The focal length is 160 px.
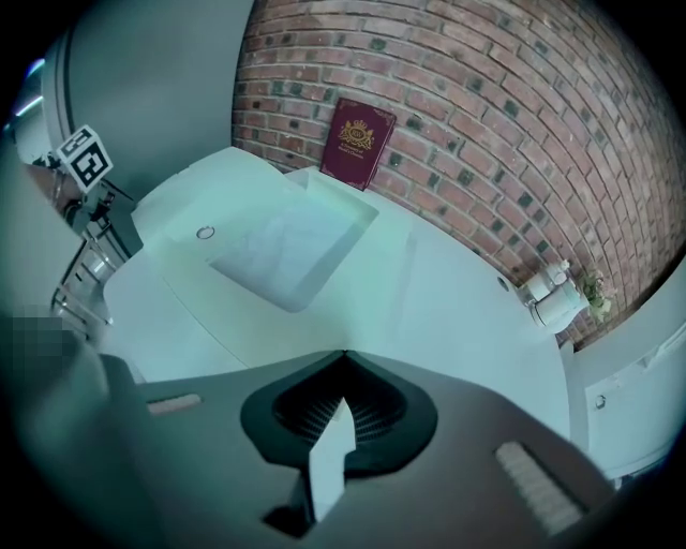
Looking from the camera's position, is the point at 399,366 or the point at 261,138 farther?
the point at 261,138

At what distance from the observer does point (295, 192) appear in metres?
0.322

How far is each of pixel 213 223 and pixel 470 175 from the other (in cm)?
57.6

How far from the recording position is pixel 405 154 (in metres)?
0.365

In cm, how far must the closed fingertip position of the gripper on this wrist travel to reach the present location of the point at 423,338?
15.8

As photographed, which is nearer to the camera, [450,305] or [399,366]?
[399,366]

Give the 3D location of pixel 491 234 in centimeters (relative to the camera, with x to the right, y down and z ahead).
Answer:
(45.0, -11.5, 39.4)

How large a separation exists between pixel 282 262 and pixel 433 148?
1.478ft

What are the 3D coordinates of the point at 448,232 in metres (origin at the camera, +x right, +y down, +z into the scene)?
(0.324, -0.124, 0.454)

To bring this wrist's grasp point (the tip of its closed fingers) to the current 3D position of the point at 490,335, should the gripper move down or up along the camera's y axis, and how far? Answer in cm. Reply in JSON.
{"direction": "down", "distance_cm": 7.5}

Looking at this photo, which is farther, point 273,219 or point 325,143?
point 325,143

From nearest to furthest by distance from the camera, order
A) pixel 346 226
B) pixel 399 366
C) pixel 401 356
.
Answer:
pixel 399 366, pixel 401 356, pixel 346 226

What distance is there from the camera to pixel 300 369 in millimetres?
77

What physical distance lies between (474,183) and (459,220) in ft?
0.380

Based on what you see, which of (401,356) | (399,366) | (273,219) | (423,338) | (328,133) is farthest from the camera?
(328,133)

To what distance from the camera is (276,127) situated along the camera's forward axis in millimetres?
414

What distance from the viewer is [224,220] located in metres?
0.214

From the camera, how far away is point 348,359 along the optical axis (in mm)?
95

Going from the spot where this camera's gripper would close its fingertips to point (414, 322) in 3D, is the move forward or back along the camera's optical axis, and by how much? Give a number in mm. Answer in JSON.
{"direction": "forward", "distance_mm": 110}

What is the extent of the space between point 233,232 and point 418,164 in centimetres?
46.0

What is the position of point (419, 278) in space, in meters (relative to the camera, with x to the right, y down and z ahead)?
(0.134, 0.013, 0.279)

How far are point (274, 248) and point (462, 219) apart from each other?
50.5 centimetres

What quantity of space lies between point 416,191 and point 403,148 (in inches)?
4.92

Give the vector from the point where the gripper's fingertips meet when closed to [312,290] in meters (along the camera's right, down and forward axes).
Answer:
(-0.035, -0.029, 0.093)

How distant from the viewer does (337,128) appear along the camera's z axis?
0.339m

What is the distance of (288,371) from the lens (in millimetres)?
73

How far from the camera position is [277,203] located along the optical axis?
0.918 feet
